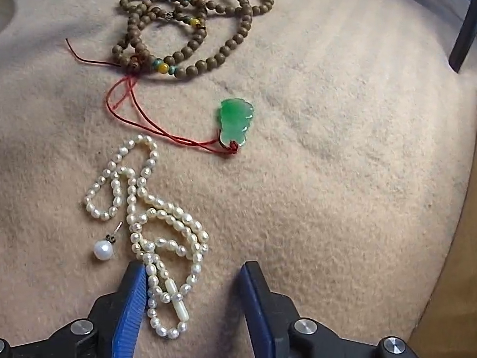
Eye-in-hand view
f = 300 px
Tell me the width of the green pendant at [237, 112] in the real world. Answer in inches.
approx. 0.6in
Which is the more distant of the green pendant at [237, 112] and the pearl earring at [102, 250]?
the green pendant
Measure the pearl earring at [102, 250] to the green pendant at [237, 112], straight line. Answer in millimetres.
approx. 91mm
